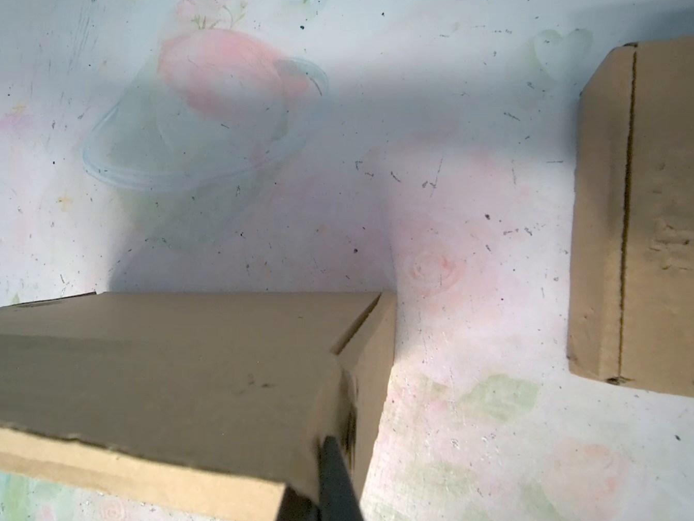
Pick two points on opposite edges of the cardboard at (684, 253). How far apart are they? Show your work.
Real size ≈ 16.1 cm
Edges: (684, 38), (684, 394)
Apparent size = 394 - 38 = 356 px
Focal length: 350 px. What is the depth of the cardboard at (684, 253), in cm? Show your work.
Depth = focal length * real size / apparent size = 350 * 16.1 / 356 = 15.8 cm
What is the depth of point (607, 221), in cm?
17.9
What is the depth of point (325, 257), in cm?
28.2
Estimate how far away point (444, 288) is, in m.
0.25
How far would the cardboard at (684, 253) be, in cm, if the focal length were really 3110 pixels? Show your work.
Depth = focal length * real size / apparent size = 3110 * 16.1 / 356 = 140.6 cm
